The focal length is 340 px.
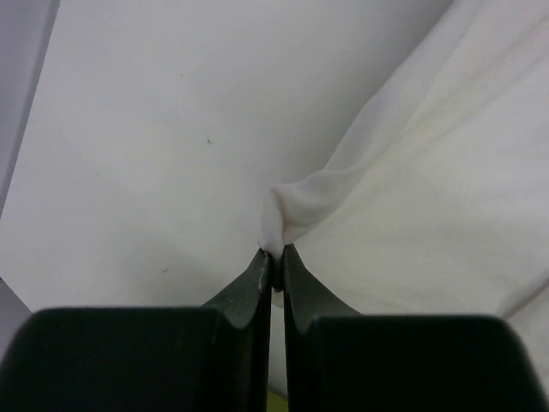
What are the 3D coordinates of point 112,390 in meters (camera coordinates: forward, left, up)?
(0.030, 0.015, -0.016)

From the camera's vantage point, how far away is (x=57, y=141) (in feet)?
1.125

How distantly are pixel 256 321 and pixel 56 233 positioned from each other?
1.263ft

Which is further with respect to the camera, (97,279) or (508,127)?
(97,279)

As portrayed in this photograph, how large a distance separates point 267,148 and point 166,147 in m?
0.095

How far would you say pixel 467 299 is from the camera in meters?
0.213

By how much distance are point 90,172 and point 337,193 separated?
250mm

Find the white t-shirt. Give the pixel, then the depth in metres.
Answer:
(429, 189), 0.212 metres

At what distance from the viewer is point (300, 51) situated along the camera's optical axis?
0.231 metres

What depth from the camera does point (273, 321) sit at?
27.3 cm

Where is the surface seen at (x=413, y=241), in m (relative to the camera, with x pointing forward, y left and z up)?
(0.221, -0.088, -0.023)

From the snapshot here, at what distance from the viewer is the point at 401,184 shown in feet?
0.716

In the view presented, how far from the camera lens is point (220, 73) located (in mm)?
257

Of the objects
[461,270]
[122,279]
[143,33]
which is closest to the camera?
[461,270]

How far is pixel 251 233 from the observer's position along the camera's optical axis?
268mm

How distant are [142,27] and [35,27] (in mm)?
134

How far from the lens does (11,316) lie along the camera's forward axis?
1.492 ft

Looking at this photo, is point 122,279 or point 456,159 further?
point 122,279
